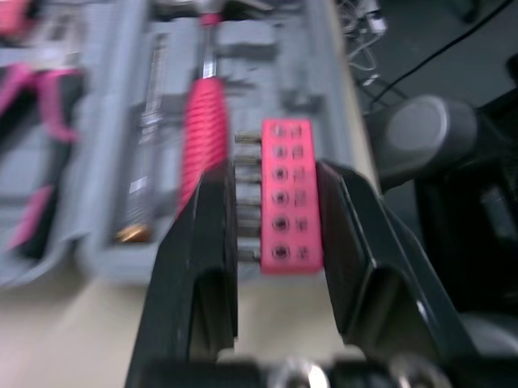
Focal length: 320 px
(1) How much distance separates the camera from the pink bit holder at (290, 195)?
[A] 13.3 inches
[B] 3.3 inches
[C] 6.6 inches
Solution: [B]
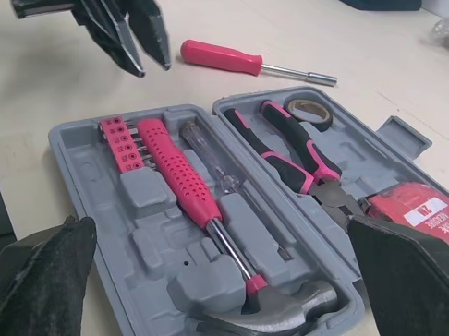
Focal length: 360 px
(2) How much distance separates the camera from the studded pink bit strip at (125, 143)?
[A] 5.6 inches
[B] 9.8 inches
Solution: [B]
